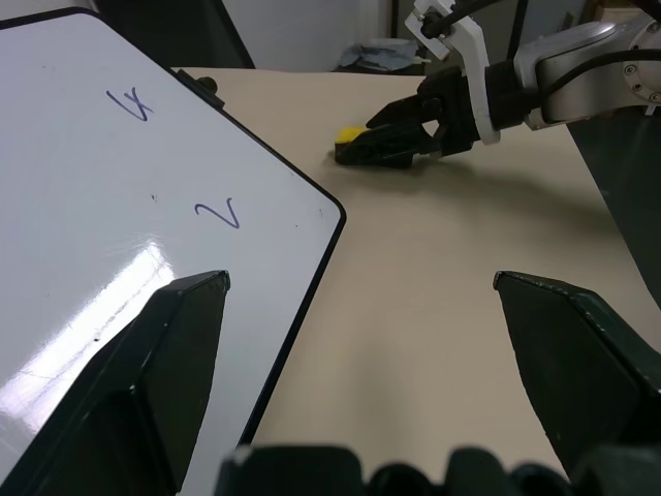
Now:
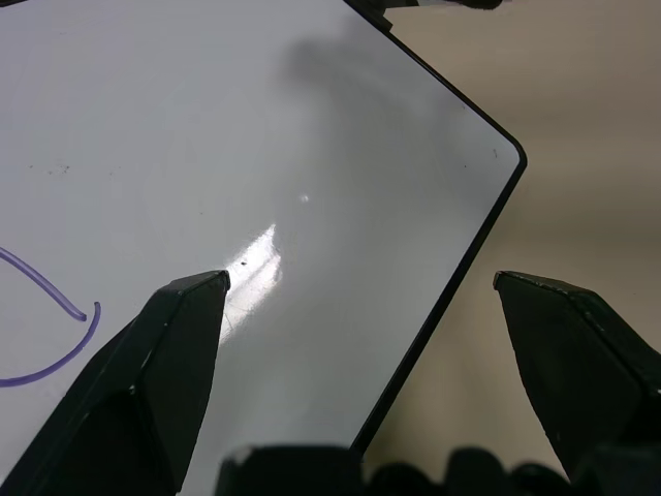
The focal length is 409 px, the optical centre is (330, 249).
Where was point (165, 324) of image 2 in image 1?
on the gripper
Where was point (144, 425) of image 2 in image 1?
on the gripper
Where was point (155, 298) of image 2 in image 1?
on the gripper
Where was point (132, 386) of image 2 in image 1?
on the gripper
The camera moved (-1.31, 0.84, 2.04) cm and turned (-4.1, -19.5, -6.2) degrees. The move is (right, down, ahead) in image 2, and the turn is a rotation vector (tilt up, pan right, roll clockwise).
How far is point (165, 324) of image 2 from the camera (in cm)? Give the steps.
Same point in image 1: it moves with the camera, so can't triangulate
Depth by eye: about 6.7 cm
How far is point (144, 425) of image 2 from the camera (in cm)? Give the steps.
Same point in image 1: it moves with the camera, so can't triangulate
Depth by eye: about 6.1 cm
